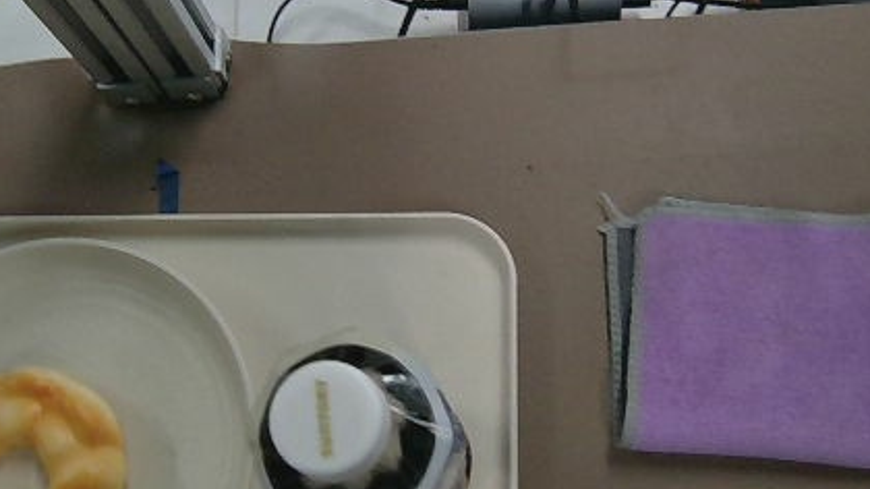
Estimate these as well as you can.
Operator: Tell me if the white cap would slide into a 2 centimetres opening without touching the sides.
[1] No
[2] Yes
Robot: [1] No
